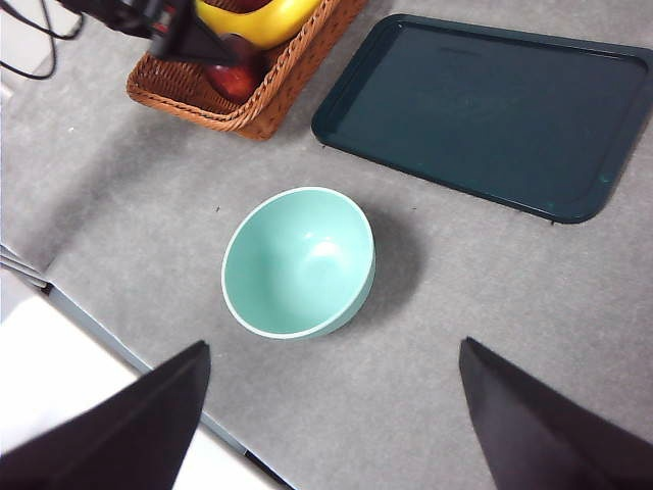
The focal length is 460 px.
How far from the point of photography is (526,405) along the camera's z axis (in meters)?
0.09

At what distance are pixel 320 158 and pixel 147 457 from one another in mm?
371

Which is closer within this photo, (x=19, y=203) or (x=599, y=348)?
(x=599, y=348)

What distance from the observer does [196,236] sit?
0.45 meters

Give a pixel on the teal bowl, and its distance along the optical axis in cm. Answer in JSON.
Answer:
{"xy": [297, 262], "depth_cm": 38.4}

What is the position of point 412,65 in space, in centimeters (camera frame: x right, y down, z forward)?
(7.5, -17.1, 44.3)

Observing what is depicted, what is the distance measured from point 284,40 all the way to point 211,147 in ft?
0.46

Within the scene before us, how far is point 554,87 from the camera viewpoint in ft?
1.24

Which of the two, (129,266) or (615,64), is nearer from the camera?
(615,64)

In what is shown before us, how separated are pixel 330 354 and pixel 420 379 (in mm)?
71

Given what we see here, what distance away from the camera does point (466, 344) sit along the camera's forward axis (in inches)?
4.70

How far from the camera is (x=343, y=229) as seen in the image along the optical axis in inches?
14.24

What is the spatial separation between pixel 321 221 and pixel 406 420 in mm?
160

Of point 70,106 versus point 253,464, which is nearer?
point 253,464

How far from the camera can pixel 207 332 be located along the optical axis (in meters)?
0.40

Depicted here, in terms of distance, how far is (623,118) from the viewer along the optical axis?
0.34 meters

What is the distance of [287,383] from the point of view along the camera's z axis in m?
0.35

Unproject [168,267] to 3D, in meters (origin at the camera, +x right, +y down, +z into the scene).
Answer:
(-0.160, 0.023, 0.446)

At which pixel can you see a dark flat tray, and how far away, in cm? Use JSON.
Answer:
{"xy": [489, 109], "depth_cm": 39.1}
